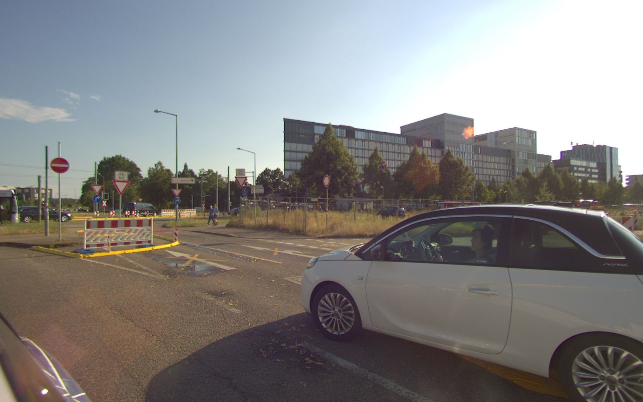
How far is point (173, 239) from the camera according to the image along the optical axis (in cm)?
1725

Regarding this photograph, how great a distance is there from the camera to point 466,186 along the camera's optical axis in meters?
70.1

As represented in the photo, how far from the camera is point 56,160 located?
12.8 meters

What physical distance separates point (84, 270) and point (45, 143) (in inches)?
281

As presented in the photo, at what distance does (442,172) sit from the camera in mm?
69033

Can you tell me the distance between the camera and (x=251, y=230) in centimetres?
2107

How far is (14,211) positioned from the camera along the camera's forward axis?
29.3m

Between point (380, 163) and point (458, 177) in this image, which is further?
point (458, 177)

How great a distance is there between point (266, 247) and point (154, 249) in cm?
401

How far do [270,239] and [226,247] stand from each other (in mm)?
3614

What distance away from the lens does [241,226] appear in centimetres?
2240

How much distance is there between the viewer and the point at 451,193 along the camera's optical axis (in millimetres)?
68518

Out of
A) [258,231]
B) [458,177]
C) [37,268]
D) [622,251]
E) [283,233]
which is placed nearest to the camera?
[622,251]

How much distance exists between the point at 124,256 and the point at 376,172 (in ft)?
167

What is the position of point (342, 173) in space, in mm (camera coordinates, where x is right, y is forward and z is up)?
(3872, 50166, 3818)

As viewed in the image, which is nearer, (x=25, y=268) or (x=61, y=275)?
(x=61, y=275)

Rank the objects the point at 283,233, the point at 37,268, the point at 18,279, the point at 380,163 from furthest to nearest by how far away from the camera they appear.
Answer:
1. the point at 380,163
2. the point at 283,233
3. the point at 37,268
4. the point at 18,279

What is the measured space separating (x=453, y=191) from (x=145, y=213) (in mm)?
55044

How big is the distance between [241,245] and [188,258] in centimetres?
383

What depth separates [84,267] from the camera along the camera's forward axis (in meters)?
8.57

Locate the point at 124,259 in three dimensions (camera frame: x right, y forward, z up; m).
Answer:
(-5.78, 10.06, -1.74)

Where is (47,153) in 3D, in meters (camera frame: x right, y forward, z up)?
(-10.10, 12.53, 1.68)

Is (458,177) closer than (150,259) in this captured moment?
No
